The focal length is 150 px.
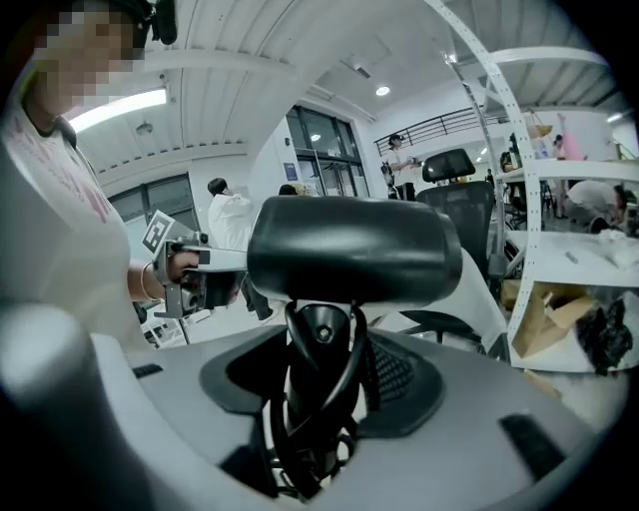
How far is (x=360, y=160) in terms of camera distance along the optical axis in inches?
205.31

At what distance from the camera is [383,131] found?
5031 millimetres

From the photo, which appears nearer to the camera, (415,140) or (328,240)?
(328,240)

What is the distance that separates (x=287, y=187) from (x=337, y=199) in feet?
9.935

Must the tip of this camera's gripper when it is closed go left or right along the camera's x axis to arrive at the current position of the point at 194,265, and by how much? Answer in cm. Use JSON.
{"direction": "left", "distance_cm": 16.8}

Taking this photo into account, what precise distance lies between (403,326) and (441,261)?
1271 mm

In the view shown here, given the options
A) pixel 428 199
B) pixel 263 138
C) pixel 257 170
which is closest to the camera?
pixel 428 199

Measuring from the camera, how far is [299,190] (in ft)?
9.786

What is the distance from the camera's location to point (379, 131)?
5.132 m

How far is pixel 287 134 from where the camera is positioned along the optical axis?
3100 mm

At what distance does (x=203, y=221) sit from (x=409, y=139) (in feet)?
23.736

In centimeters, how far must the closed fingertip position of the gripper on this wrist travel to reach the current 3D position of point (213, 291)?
18.9

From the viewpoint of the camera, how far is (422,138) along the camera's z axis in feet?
14.003

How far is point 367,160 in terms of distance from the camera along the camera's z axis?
5024 millimetres

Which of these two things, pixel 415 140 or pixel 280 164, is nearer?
pixel 280 164

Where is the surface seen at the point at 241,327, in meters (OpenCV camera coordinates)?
(-0.956, 0.917, 1.559)

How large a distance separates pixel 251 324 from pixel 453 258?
1987 mm

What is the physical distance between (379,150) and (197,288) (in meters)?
7.285

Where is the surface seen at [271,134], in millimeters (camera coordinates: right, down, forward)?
(-846, -1999, 2096)

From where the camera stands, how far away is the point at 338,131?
15.296 ft

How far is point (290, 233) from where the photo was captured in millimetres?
99

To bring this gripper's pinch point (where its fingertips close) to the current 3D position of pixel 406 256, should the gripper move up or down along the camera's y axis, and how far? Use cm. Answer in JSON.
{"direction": "up", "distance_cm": 4.9}

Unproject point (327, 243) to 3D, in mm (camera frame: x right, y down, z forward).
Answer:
(5, -5, 95)

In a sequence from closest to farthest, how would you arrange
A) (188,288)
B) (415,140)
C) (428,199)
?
(188,288)
(428,199)
(415,140)

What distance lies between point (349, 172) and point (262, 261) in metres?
5.755

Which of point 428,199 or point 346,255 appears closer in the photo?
point 346,255

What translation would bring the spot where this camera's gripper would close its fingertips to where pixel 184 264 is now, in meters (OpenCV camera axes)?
(-0.185, -0.034, 0.060)
